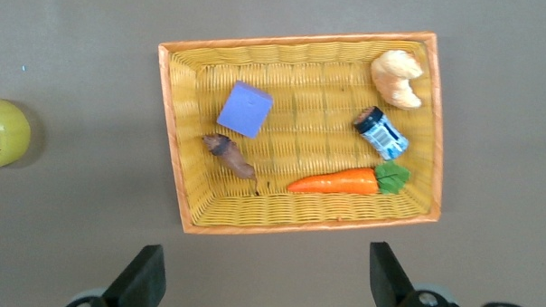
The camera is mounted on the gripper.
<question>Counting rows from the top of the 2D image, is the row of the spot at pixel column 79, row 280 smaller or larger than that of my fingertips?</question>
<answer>larger</answer>
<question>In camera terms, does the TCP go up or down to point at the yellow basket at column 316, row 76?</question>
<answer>up</answer>
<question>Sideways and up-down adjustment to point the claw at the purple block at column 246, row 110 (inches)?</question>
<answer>left 2 in; up 1 in</answer>
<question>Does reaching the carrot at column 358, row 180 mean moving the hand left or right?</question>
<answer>right</answer>
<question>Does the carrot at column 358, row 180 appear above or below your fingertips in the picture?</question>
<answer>above</answer>
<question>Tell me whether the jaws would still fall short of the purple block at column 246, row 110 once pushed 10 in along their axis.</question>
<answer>yes</answer>
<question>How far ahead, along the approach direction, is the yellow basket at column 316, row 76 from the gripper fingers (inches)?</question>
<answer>16 in</answer>
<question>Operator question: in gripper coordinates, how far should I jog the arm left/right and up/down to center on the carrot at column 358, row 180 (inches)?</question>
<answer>right 5 in; down 3 in</answer>
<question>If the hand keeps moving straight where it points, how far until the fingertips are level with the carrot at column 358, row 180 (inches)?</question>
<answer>15 in</answer>
